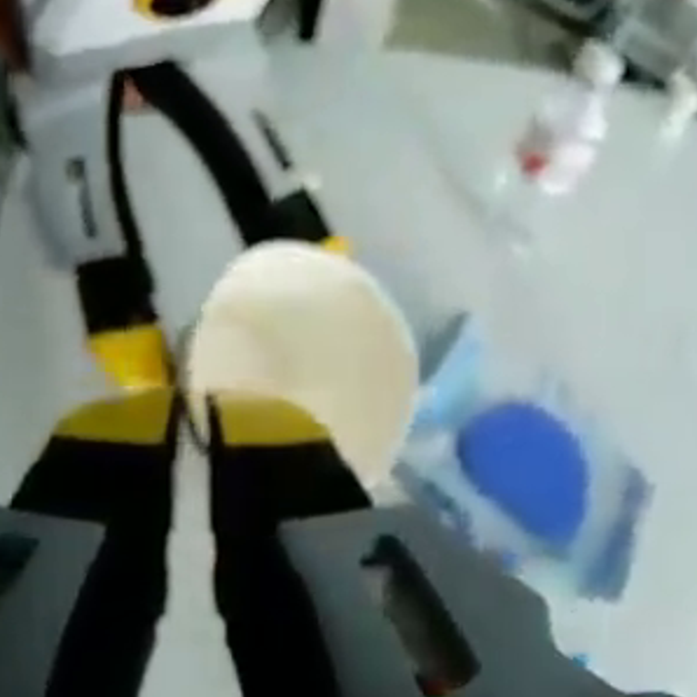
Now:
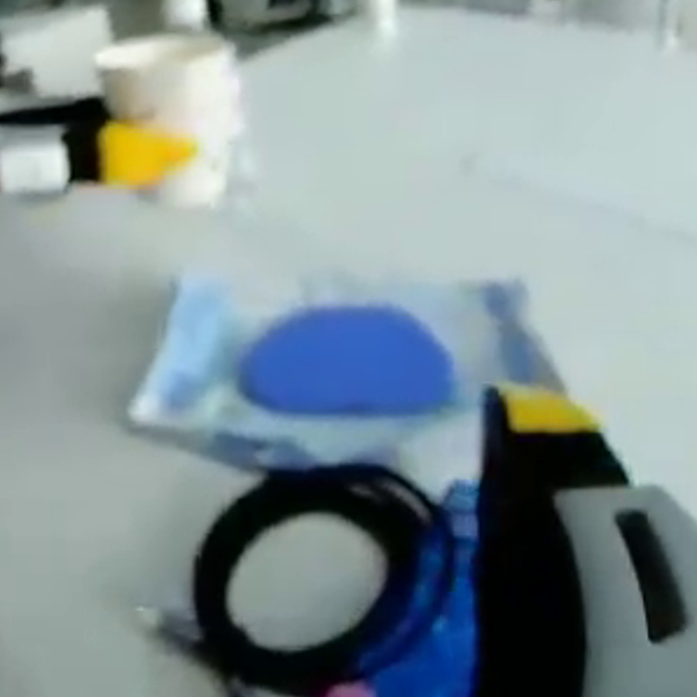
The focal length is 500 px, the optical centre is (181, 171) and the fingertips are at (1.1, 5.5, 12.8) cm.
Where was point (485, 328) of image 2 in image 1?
[613, 505]
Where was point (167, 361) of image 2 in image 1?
[427, 392]
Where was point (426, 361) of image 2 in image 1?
[572, 507]
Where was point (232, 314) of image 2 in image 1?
[479, 374]
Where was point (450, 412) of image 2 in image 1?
[558, 556]
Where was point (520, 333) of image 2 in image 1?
[629, 528]
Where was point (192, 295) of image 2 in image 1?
[467, 338]
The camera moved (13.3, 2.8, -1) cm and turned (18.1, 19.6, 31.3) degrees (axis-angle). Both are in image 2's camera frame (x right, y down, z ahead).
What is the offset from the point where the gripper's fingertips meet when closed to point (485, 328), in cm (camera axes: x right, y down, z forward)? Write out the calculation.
Match in image 1: (613, 505)
Lens distortion: too large to triangulate
Depth by eye ≈ 22.3 cm
Right of the camera ≈ 16.3 cm
Down from the camera ≈ 8.5 cm
From the fingertips = (right, down, depth) − fingertips = (16.3, 8.5, 22.3) − (1.1, 5.5, 12.8) = (15.2, 3.0, 9.5) cm
Between the fingers? no
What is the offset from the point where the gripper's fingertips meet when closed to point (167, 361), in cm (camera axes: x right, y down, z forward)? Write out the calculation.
Match in image 1: (427, 392)
Lens distortion: too large to triangulate
Depth by eye ≈ 25.2 cm
Right of the camera ≈ -0.8 cm
Down from the camera ≈ 10.1 cm
From the fingertips = (right, down, depth) − fingertips = (-0.8, 10.1, 25.2) − (1.1, 5.5, 12.8) = (-1.9, 4.6, 12.4) cm
Between the fingers? no
